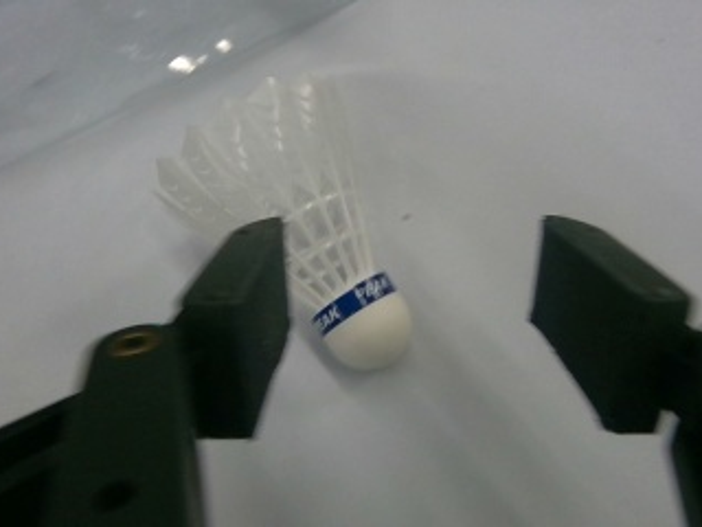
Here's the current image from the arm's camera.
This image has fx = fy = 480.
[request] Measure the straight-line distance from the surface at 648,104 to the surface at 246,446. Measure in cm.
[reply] About 20.0 centimetres, straight-line.
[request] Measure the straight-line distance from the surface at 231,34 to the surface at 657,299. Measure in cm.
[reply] About 21.4 centimetres, straight-line.
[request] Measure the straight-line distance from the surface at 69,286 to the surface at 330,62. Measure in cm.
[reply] About 13.7 centimetres, straight-line.
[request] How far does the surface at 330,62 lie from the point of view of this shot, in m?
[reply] 0.211 metres from the camera.
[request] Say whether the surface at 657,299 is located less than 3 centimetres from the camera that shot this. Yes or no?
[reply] No.
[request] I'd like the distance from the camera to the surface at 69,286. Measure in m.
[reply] I'd estimate 0.167 metres.
